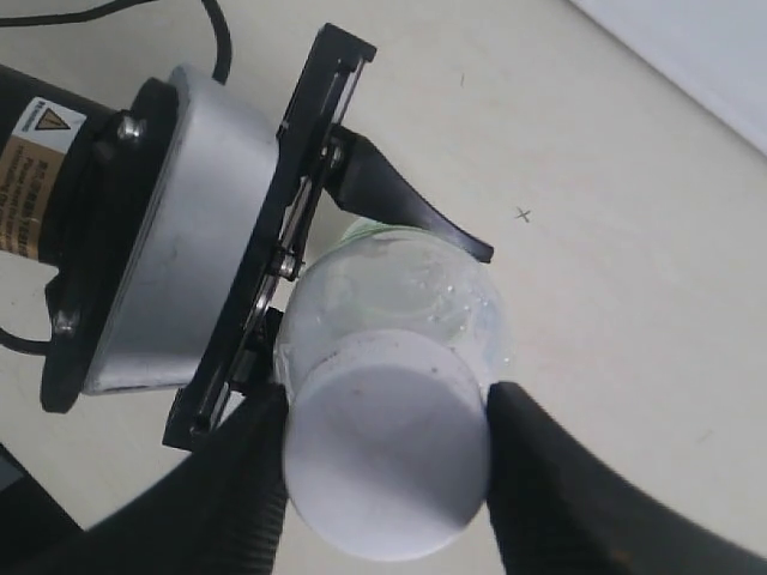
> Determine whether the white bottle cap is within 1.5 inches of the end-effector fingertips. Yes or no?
Yes.
